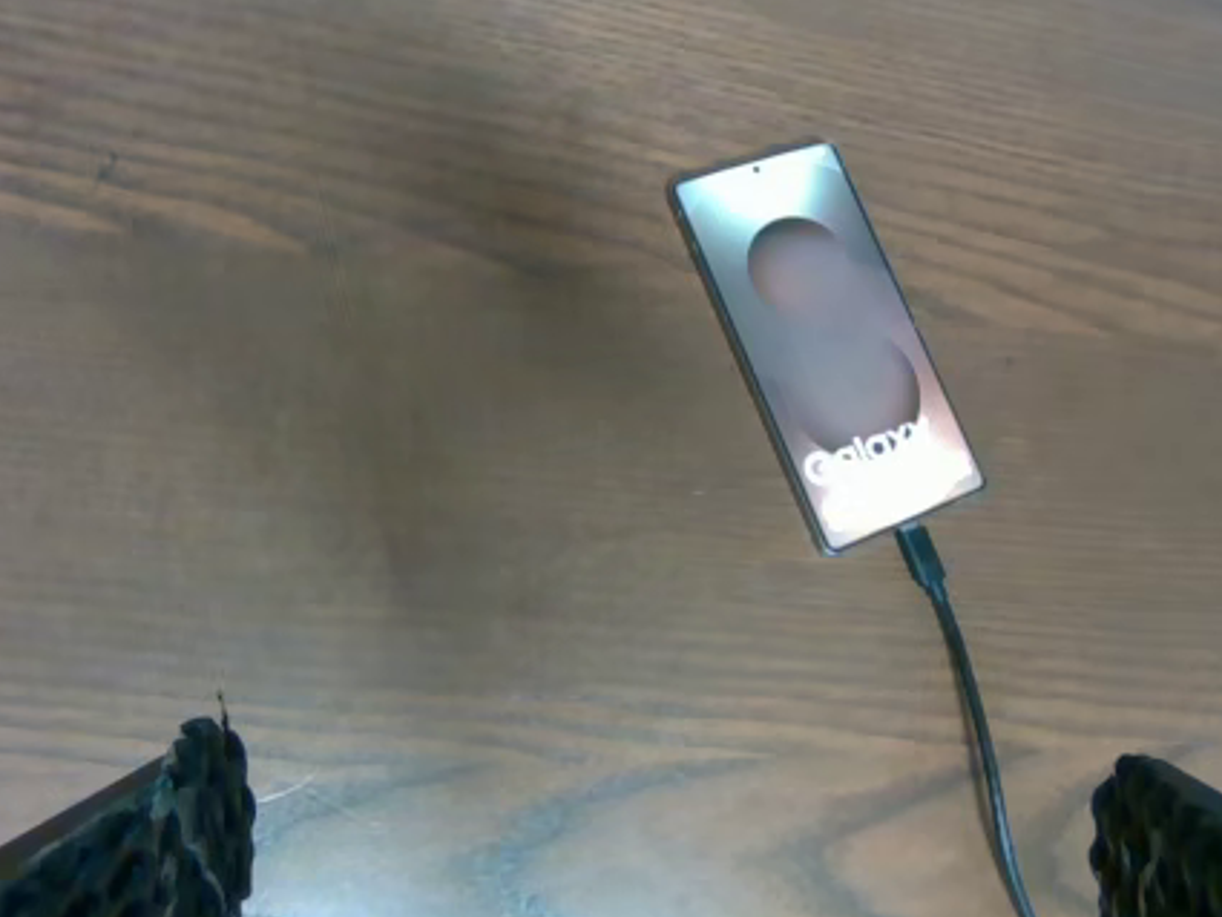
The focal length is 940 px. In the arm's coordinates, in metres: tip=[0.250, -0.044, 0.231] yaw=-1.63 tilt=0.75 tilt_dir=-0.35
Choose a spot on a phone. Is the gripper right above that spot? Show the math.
Phone: pixel (829, 346)
Going straight down, the gripper lands at: (501, 747)
Offset right in the picture ≈ 0.118 m
Offset up in the picture ≈ 0.156 m
Picture right, in the arm's axes = (cos(yaw), sin(yaw)) = (cos(-1.63), sin(-1.63)) = (-0.059, -0.998)
Picture up, in the arm's axes = (-sin(yaw), cos(yaw)) = (0.998, -0.059)
Move = offset right * picture right + offset up * picture up = 0.118 * (-0.059, -0.998) + 0.156 * (0.998, -0.059) = (0.149, -0.127) m
New position = tip + move = (0.250, -0.044) + (0.149, -0.127) = (0.399, -0.171) m
Distance to move = sqrt(0.149^2 + (-0.127)^2) = 0.196 m
Lined up (within 0.02 m)? 0.196 >= 0.02, so no
